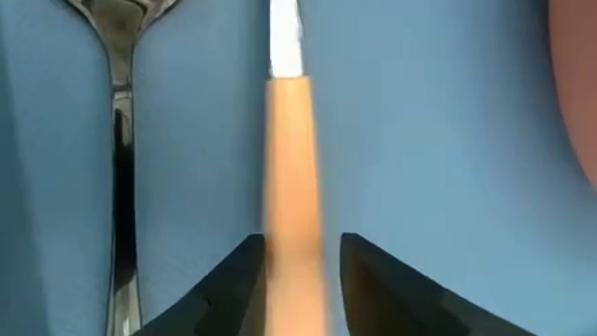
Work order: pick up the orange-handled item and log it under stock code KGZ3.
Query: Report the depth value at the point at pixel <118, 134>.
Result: About 9.6 centimeters
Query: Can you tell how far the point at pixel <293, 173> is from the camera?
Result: About 10.9 centimeters
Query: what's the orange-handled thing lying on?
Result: a blue surface
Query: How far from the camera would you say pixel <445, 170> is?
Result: About 15.3 centimeters
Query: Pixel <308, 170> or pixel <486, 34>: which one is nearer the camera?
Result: Pixel <308, 170>
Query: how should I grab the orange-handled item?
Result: Close the fingers gently on both sides of the handle, then lift it straight up.
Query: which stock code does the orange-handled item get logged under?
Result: It gets logged under stock code KGZ3.
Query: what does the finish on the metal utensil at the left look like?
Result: It's smooth and shiny, with dark and bright reflections along the handle.
